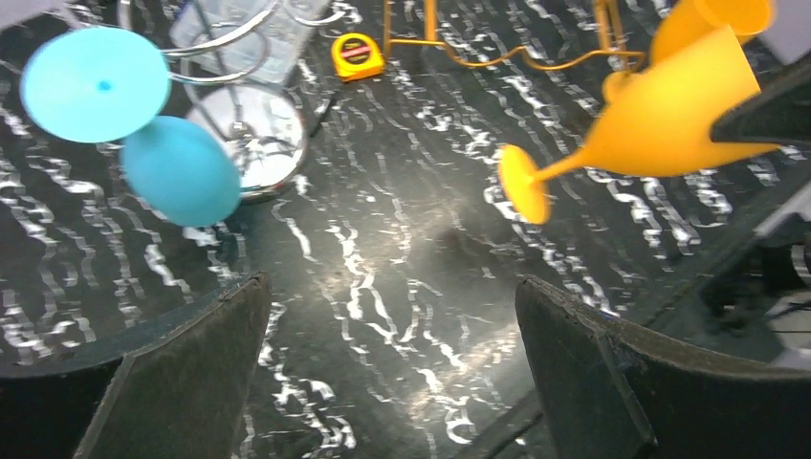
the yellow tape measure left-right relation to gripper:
Left
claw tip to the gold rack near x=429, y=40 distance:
0.435 m
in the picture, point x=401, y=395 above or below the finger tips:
Below
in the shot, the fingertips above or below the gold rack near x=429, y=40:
Below
